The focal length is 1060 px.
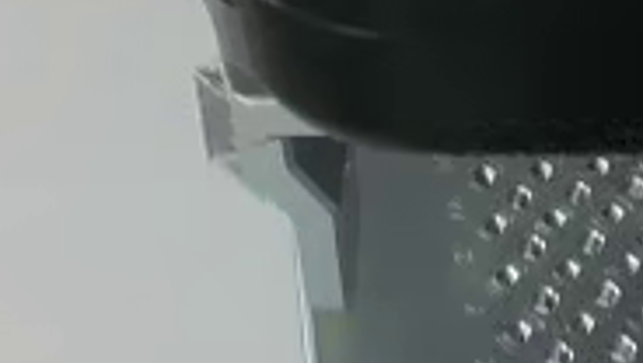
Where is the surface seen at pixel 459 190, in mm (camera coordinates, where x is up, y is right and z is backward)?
(-3, 46, -350)

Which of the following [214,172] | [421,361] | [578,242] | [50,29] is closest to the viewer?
[421,361]

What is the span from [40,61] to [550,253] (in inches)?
7.93

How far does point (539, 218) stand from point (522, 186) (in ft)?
0.04

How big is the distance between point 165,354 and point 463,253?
0.314 feet

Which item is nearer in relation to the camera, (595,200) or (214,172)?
(595,200)

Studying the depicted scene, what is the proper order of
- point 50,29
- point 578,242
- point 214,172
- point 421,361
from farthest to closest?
1. point 50,29
2. point 214,172
3. point 578,242
4. point 421,361

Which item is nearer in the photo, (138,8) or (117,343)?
(117,343)

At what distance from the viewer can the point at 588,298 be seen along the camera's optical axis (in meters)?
0.32

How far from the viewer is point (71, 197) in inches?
14.27

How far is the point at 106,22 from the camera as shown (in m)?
0.42

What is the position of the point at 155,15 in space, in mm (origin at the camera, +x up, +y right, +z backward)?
(63, -63, -425)

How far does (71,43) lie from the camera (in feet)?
1.36

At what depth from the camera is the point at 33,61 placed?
0.41m

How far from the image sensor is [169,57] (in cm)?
40.9

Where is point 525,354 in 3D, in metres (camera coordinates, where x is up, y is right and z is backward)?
(-0.052, 0.061, -0.311)

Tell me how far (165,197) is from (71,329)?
0.185ft

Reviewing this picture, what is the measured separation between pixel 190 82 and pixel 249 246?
84 mm

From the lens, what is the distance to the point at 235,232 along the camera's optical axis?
1.152ft

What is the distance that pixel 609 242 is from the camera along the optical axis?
1.100 ft

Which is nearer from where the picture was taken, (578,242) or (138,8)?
(578,242)

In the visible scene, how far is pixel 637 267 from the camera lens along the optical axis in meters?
0.33

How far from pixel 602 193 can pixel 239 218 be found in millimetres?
121
